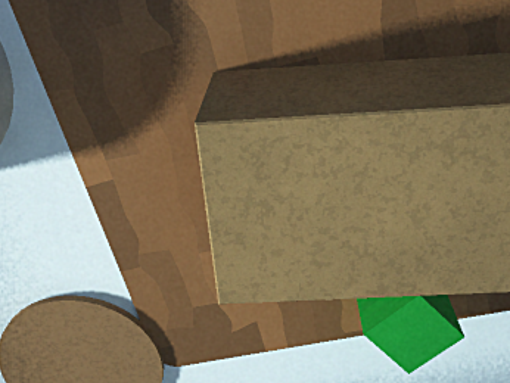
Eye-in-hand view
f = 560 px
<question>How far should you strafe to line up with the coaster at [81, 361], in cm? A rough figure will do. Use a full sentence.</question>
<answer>With respect to the gripper tips, the lateral displacement of the coaster at [81, 361] is 10 cm left.</answer>
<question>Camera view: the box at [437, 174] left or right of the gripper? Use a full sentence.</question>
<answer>The box at [437, 174] is positioned to the gripper's right.</answer>
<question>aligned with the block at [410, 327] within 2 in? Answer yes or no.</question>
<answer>no</answer>
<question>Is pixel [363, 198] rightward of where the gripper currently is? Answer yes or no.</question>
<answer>yes</answer>
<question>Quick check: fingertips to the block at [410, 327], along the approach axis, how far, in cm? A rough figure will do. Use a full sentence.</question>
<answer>The along-axis distance from the fingertips to the block at [410, 327] works out to 13 cm.</answer>
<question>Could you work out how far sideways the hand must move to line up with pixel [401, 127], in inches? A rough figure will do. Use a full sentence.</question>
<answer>With respect to the gripper tips, the lateral displacement of pixel [401, 127] is 2 in right.</answer>
